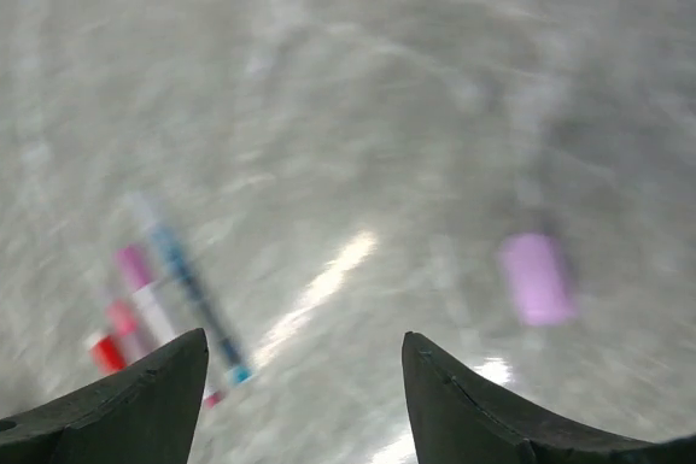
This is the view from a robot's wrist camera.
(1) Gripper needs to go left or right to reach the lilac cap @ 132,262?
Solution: left
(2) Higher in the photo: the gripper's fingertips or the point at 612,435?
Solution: the gripper's fingertips
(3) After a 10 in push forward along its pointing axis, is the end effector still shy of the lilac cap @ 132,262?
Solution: no
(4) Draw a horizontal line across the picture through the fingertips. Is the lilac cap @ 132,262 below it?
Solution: no
